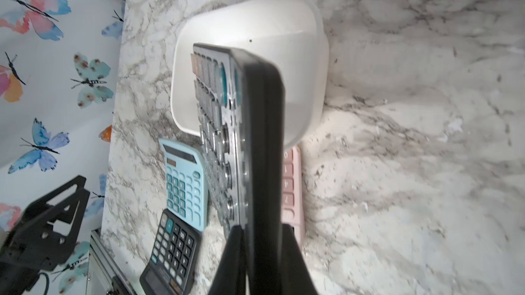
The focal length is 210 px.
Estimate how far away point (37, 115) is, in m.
0.561
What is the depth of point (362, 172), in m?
0.232
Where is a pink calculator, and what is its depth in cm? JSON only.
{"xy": [292, 206], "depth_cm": 25.6}
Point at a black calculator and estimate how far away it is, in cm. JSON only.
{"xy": [168, 274], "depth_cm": 39.8}
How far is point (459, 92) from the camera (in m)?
0.189
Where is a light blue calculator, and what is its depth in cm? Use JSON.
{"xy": [186, 183], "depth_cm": 37.8}
